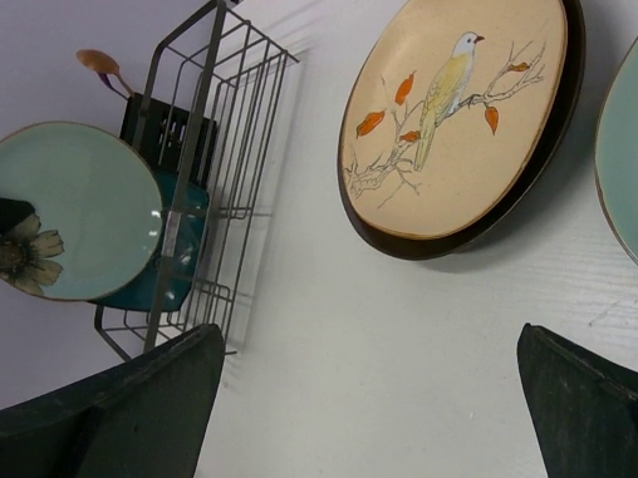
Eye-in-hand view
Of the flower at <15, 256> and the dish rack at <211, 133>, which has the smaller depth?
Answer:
That would be the flower.
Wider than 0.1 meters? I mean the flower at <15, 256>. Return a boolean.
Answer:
False
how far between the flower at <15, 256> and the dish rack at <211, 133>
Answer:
Estimated: 34.2 centimeters.
